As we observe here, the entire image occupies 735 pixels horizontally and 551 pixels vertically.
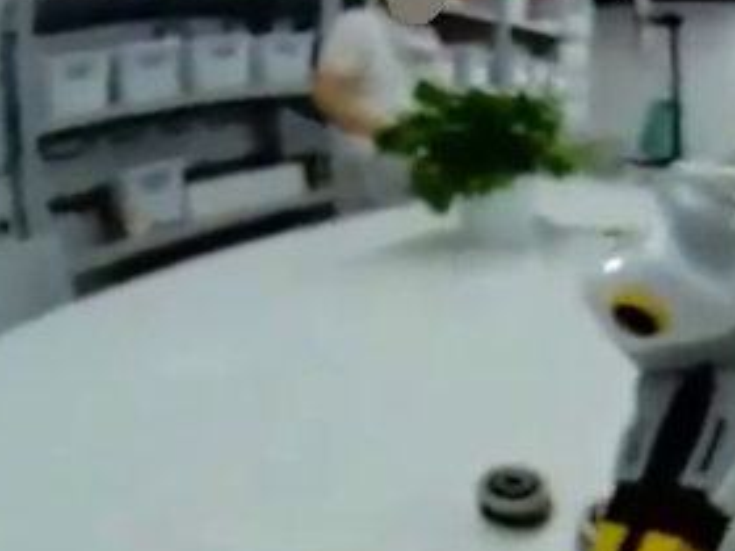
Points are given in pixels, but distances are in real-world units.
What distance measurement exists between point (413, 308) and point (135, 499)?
1.382 feet

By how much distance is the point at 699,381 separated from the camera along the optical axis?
222 millimetres

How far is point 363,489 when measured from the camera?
34.0 cm

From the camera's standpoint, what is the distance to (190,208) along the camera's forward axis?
2.519m

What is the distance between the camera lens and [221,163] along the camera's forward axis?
296.3 cm

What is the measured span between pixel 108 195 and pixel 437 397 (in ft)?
8.344

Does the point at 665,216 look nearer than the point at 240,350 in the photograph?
Yes

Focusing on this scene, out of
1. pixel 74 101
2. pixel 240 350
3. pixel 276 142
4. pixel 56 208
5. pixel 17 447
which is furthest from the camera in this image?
pixel 276 142

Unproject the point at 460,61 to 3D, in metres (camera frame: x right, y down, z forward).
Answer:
(0.555, -1.458, 3.543)

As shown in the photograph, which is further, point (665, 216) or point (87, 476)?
point (87, 476)

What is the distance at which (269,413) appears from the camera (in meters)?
0.465

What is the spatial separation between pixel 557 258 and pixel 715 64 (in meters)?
4.792

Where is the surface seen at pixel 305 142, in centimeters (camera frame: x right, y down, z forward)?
(-37.8, -78.2, 322.1)

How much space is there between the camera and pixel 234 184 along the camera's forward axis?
267.8 cm

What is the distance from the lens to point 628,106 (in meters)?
4.653

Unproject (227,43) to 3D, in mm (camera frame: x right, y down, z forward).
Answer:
(-635, -1015, 2230)

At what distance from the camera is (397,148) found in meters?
0.960

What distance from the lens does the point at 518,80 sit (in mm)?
3844

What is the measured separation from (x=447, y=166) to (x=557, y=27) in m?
3.842

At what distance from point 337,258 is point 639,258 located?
842mm

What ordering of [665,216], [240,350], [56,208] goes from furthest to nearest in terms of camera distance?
[56,208] → [240,350] → [665,216]

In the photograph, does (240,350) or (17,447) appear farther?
(240,350)

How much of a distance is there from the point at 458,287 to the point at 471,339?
0.204 meters
